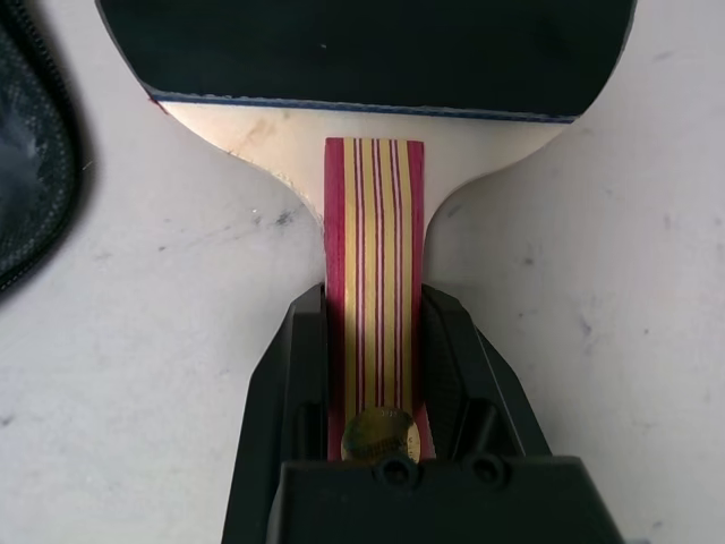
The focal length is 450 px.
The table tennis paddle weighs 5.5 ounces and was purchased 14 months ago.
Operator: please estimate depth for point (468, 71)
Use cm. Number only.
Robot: 12.8
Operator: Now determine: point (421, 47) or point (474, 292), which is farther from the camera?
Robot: point (474, 292)
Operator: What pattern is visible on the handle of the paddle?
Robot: Lengthwise red and yellow stripes
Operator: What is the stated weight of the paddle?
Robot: 5.5 ounces
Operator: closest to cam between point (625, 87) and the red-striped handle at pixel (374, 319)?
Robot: red-striped handle at pixel (374, 319)
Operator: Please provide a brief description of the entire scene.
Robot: A table tennis paddle with a dark rubber face is positioned with its handle between the black jaws of a gripper. Beneath it is a pale surface with scattered dark marks. Part of a dark, textured object with a curved edge is visible at the left.
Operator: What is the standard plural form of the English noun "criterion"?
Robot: Criteria
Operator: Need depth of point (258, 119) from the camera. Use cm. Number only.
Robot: 11.8
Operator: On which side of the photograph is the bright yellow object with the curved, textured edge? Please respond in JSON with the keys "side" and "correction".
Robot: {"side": "left", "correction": "The object with the curved, textured edge is dark, nearly black, rather than bright yellow."}
